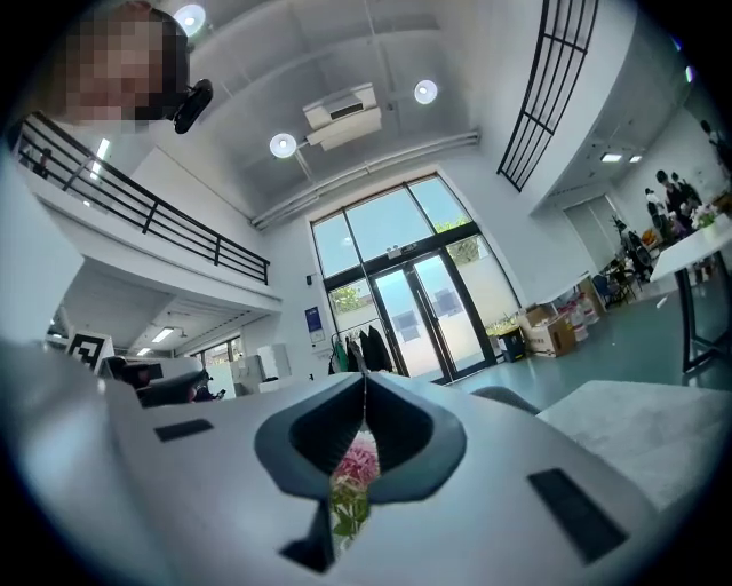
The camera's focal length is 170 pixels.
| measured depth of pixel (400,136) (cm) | 382 |
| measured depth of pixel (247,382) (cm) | 285 |
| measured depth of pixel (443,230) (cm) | 347 |
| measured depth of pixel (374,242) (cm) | 377 |
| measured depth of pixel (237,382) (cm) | 291 |
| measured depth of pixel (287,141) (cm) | 258 |
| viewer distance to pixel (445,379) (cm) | 273 |
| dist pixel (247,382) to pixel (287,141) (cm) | 488 |
